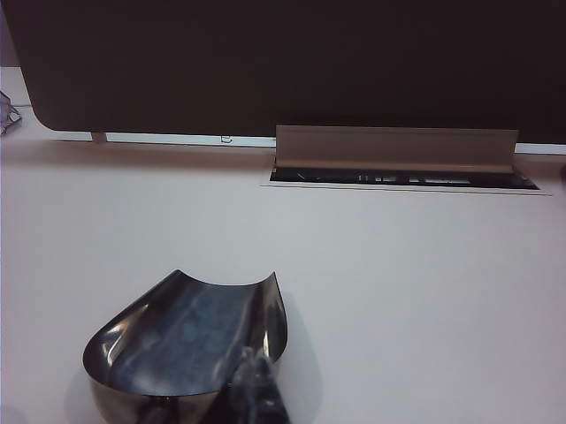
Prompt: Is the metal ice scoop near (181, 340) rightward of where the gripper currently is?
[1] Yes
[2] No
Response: [2] No

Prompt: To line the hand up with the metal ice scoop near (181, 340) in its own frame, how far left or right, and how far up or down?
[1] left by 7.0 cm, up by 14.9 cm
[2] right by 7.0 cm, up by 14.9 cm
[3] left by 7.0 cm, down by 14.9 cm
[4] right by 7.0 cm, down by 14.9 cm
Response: [3] left by 7.0 cm, down by 14.9 cm

